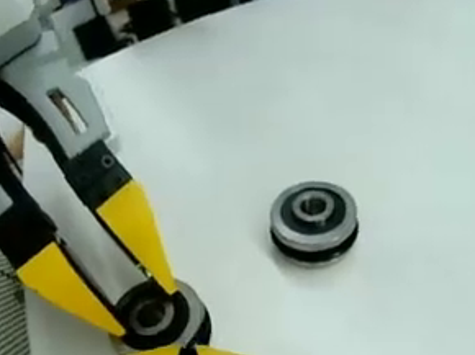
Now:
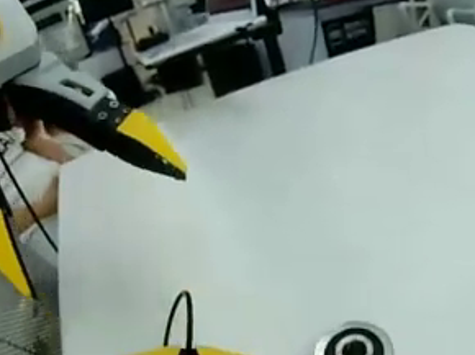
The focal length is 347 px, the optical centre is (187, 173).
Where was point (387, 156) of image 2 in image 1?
[348, 59]
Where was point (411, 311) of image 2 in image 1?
[375, 182]
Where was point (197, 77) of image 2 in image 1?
[169, 22]
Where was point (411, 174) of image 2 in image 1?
[372, 72]
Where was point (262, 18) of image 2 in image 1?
out of view
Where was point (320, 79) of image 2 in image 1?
[289, 5]
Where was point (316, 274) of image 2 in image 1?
[275, 152]
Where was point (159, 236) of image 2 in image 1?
[121, 135]
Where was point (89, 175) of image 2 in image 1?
hidden
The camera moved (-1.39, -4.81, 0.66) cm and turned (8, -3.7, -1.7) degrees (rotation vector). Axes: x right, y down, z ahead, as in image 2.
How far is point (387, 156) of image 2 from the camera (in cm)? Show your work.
Match in image 1: (348, 59)
Lens distortion: too large to triangulate
Depth ≈ 29.8 cm
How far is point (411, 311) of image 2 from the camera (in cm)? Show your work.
Match in image 1: (375, 182)
Lens distortion: too large to triangulate
Depth ≈ 16.0 cm
